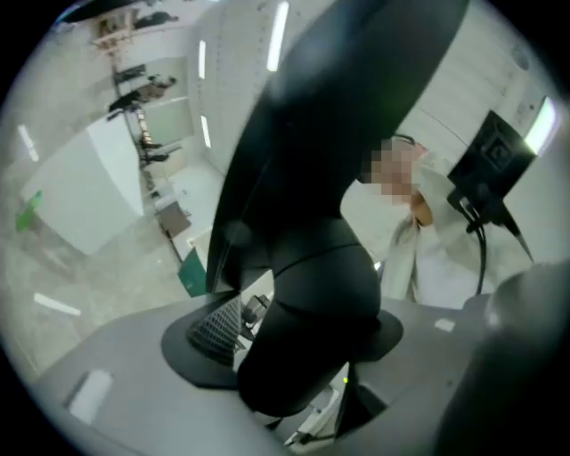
(1) Which is at a greater distance from the camera, point 189,289 or point 207,164?
Solution: point 207,164
(2) What depth would a depth sensor at the camera report for point 356,199? (in m)
Solution: 1.85
(3) the depth at point 201,278? (in m)
Solution: 2.19
(4) Could you tell me how far apart point 207,164 and point 196,266 really are? (in m)
Solution: 4.45
(5) Of point 196,266 and point 362,229, which has the smaller depth?
Solution: point 362,229
(6) Between point 201,278 and point 362,229, how far is it? (in m)
Solution: 2.97
(7) what is distance between point 189,289 and point 355,190
(in m)
Solution: 3.44
